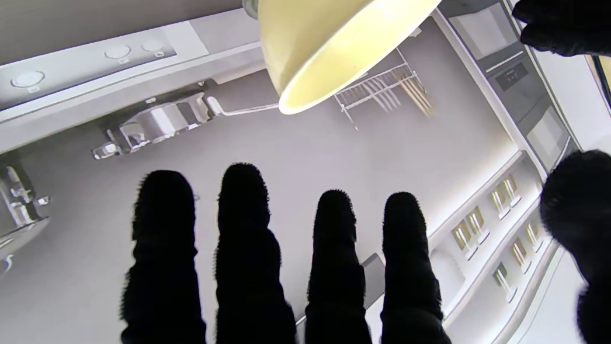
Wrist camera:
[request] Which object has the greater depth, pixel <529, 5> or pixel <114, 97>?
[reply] pixel <114, 97>
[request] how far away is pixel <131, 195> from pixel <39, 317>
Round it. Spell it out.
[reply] fifteen centimetres
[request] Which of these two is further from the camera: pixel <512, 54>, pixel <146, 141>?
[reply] pixel <512, 54>
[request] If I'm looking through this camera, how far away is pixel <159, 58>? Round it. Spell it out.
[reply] forty-four centimetres
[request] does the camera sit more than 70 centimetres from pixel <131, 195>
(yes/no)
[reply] no
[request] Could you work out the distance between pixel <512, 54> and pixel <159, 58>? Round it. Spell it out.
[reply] eighty-eight centimetres
